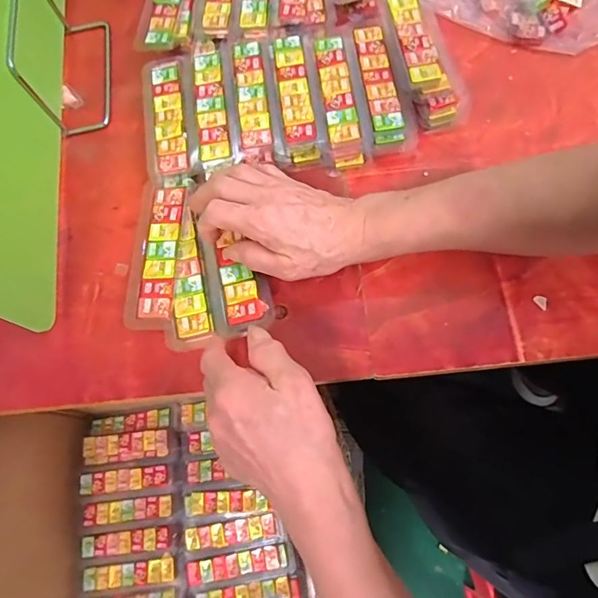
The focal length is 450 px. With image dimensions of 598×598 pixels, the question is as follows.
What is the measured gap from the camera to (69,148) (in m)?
0.46

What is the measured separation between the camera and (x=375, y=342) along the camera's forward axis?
35.7 centimetres

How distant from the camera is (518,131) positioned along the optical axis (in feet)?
1.33

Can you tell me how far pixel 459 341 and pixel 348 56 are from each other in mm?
276

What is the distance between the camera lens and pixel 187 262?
38.2 cm

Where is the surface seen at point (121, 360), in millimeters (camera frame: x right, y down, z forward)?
(-149, 51, 376)

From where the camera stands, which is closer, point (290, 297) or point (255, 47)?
point (290, 297)

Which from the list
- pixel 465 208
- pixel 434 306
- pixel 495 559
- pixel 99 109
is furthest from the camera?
pixel 99 109

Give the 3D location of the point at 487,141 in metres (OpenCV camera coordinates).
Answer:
(0.173, -0.144, 0.409)

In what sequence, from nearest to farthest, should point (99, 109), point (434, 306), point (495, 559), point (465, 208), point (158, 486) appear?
point (465, 208), point (434, 306), point (495, 559), point (99, 109), point (158, 486)

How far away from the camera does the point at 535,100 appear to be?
41.5cm

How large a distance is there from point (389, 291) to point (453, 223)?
81 millimetres

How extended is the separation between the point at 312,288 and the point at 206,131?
17.2cm

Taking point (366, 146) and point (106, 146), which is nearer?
point (366, 146)

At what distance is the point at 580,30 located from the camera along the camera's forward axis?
1.421ft

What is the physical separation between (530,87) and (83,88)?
0.45m

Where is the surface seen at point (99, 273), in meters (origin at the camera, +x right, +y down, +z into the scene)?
(-0.181, -0.024, 0.407)

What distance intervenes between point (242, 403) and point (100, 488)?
1.479ft

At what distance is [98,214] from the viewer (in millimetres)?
425

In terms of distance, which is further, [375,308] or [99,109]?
[99,109]

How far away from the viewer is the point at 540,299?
35.4 cm

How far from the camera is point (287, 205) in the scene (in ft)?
1.10

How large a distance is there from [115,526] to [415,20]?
68.4 cm
